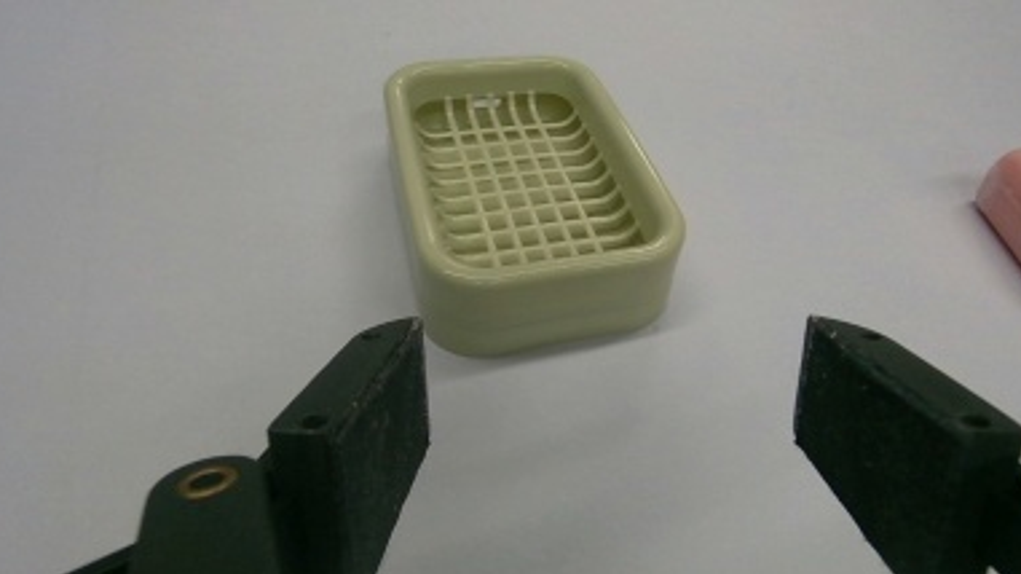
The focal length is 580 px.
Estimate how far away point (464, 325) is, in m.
0.173
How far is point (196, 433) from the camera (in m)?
0.160
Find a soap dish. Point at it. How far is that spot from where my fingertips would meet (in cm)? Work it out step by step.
Where the fingertips would meet: pixel (601, 360), depth ≈ 11.4 cm
Soap dish: pixel (534, 202), depth ≈ 21.3 cm
Forward = object depth - fingertip depth = 21.3 - 11.4 = 9.9 cm
Right of the fingertips ≈ -1.6 cm
Down from the fingertips ≈ -5.1 cm
Straight-line distance = √(forward² + right² + down²) = √(9.9² + (-1.6)² + (-5.1)²) = 11.3 cm
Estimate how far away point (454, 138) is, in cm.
22.7
